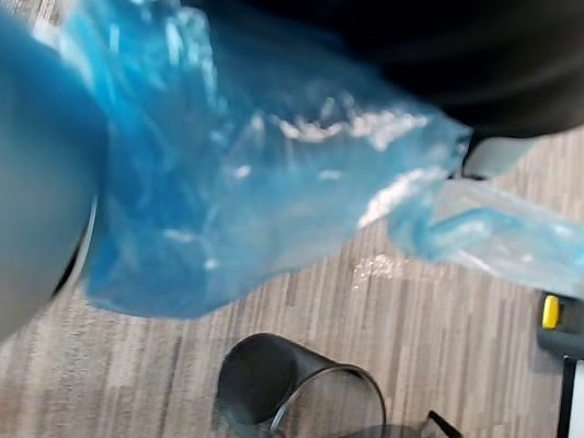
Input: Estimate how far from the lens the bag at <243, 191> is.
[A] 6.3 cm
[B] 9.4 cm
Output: [A] 6.3 cm
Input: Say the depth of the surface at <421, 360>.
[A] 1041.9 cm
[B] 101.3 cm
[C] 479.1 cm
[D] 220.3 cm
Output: [B] 101.3 cm
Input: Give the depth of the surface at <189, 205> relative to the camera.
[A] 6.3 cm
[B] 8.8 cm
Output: [A] 6.3 cm
